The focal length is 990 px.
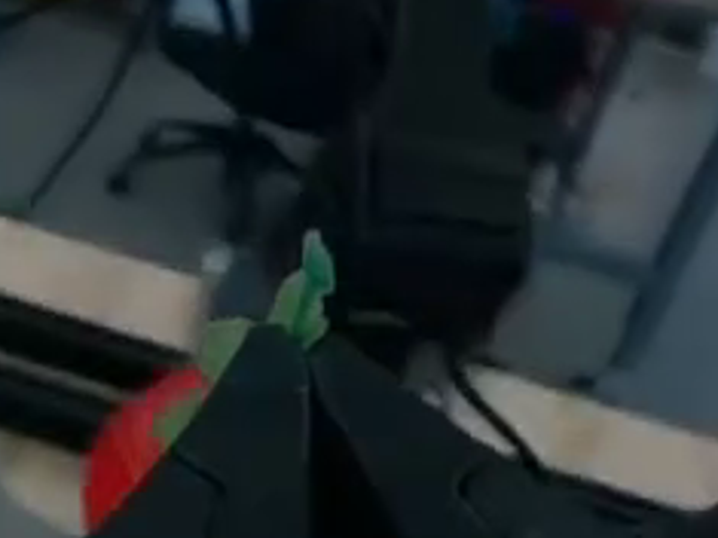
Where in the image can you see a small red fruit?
(139, 456)

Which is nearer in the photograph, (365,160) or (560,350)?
(365,160)

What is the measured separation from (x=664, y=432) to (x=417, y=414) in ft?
1.83

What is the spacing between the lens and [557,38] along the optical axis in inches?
120.66

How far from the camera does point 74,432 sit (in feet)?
1.40

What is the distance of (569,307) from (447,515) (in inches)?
115.51

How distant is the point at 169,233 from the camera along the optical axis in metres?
2.79

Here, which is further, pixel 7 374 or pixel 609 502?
pixel 609 502

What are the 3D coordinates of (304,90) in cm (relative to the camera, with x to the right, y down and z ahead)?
(-17.6, -55.3, 304.8)

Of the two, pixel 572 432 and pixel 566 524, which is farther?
pixel 572 432

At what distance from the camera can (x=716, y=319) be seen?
10.834 ft

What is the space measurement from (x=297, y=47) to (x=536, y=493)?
9.955 feet

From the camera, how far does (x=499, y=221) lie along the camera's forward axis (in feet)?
1.23

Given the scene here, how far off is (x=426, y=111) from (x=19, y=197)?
2.52m

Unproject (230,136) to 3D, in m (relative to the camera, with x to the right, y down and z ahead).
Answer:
(-0.456, -0.468, 3.438)

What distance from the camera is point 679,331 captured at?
3.14 metres

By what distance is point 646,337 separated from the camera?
7.754ft

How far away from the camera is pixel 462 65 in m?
0.38
